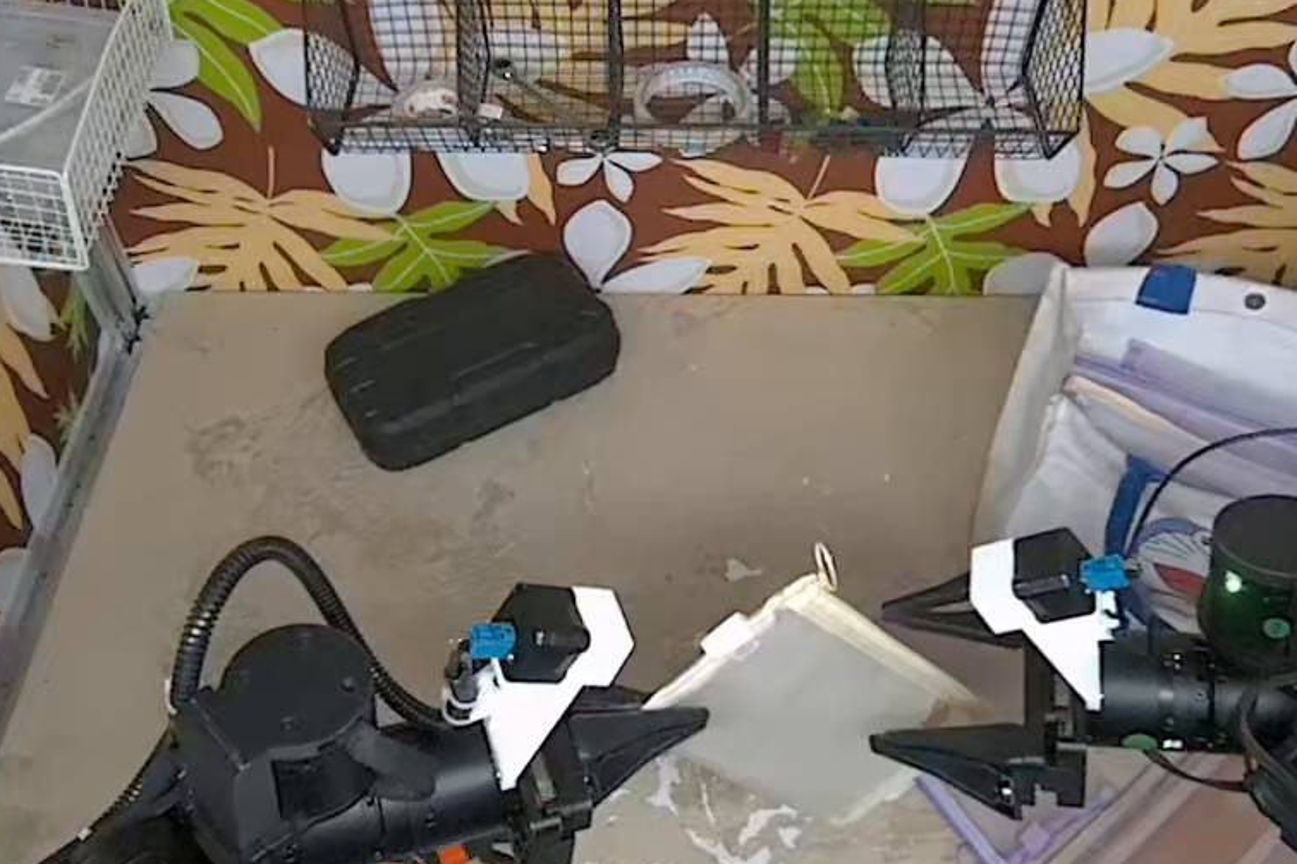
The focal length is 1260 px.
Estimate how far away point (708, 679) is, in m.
0.58
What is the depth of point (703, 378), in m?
1.20
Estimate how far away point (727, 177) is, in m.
1.16
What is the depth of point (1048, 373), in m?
0.97
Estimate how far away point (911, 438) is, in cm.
113.2
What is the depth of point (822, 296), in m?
1.26
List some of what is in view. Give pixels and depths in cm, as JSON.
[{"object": "black hard zipper case", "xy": [538, 327], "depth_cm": 114.3}]
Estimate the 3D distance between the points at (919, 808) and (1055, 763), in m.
0.36
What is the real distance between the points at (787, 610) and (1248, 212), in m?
0.84
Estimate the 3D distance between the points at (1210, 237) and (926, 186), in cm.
28.5
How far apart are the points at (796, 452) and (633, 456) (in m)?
0.15
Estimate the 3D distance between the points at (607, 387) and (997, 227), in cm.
40.4
